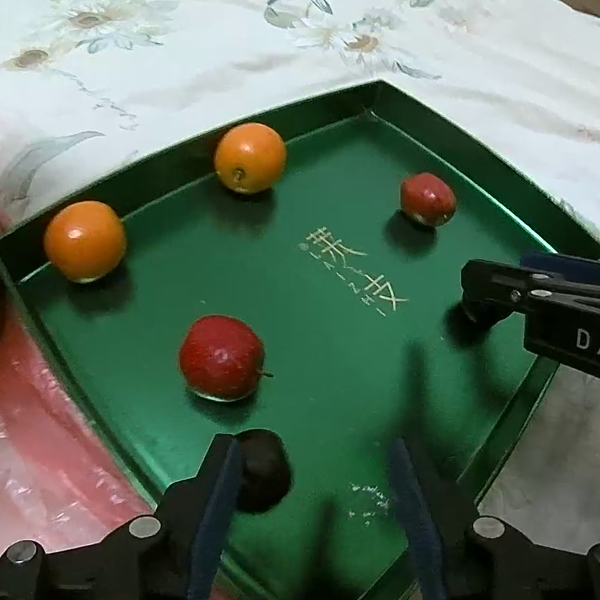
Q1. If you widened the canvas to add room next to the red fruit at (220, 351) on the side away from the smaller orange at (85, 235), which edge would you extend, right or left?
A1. right

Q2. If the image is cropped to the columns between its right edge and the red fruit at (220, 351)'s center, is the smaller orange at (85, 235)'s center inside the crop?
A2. no

